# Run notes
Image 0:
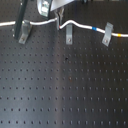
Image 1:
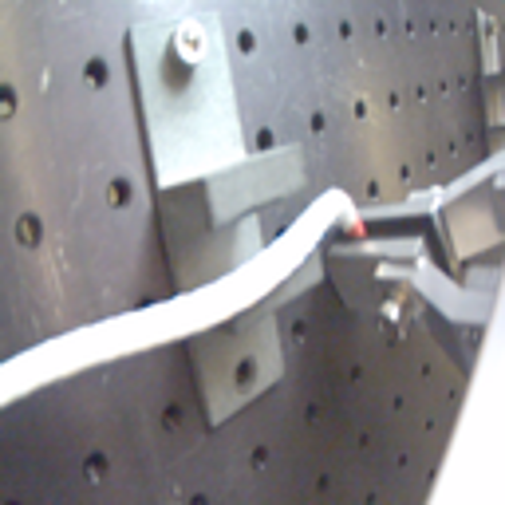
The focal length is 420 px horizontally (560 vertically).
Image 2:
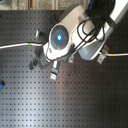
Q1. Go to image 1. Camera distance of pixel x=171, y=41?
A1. 10.3 cm

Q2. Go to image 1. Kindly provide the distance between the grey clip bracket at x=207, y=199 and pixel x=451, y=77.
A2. 18.0 cm

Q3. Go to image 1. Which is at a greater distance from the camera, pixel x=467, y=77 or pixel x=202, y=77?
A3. Pixel x=467, y=77

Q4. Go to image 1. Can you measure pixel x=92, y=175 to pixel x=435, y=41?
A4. 18.1 cm

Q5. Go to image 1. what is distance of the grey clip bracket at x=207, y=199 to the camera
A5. 8.7 cm

